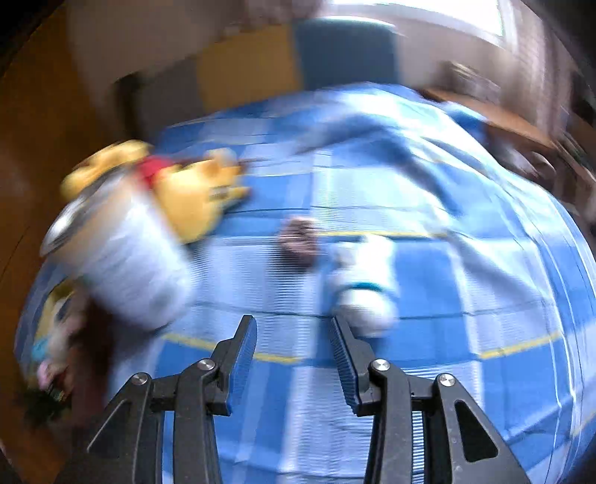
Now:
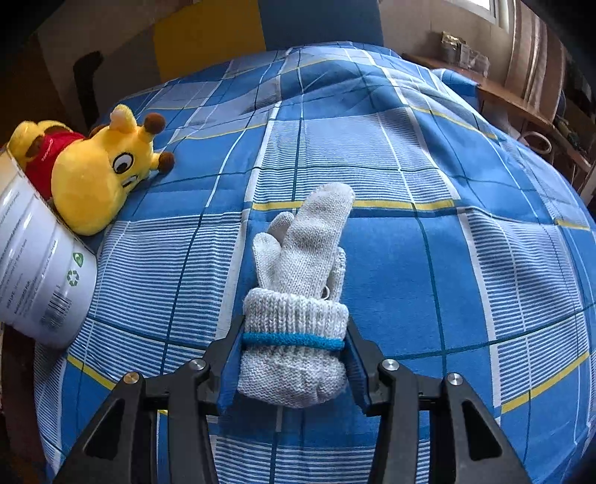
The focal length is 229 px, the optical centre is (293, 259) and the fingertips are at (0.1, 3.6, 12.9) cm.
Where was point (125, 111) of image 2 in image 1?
[223, 154]
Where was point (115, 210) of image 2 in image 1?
[213, 227]
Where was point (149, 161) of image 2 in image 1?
[235, 193]
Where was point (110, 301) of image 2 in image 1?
[218, 293]
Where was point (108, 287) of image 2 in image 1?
[216, 284]
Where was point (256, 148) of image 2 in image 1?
[309, 190]
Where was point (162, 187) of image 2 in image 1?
[246, 213]
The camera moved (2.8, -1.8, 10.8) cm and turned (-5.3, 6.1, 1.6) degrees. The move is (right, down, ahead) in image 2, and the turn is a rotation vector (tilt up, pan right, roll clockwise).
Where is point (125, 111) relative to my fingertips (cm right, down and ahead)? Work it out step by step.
Same point in image 1: (223, 154)
Lens distortion: too large to triangulate
Depth by eye: about 13.7 cm
Right of the camera: about -15.8 cm
Down from the camera: about -14.0 cm
Offset = (right, down, depth) - fingertips = (-15.8, -14.0, 13.7) - (0.1, 3.6, 12.9) = (-15.9, -17.6, 0.8) cm
Between the fingers? no
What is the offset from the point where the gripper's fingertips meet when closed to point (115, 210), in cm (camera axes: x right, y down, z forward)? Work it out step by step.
Same point in image 1: (213, 227)
Lens distortion: too large to triangulate
Depth by eye: about 18.1 cm
Right of the camera: about -18.4 cm
Down from the camera: about -5.1 cm
Offset = (right, down, depth) - fingertips = (-18.4, -5.1, 18.1) - (0.1, 3.6, 12.9) = (-18.5, -8.7, 5.2) cm
Between the fingers? no
